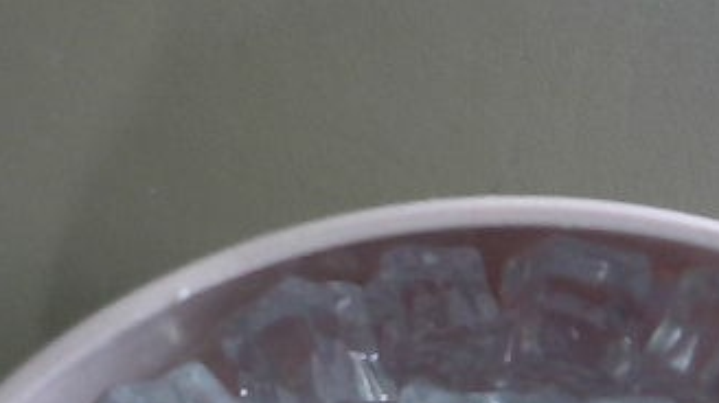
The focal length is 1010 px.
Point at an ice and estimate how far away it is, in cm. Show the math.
Location: (303, 349)
Endpoints: (239, 371), (371, 332)
Size in pixels = √((371 − 239)² + (371 − 332)²) = 138 px
Actual size ≈ 2.4 cm
Depth = focal length × actual size / size in pixels = 1010 × 2.4 / 138 = 17.6 cm
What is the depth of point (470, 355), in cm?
17.8
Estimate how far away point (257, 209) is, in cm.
22.9
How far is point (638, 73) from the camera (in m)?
0.22
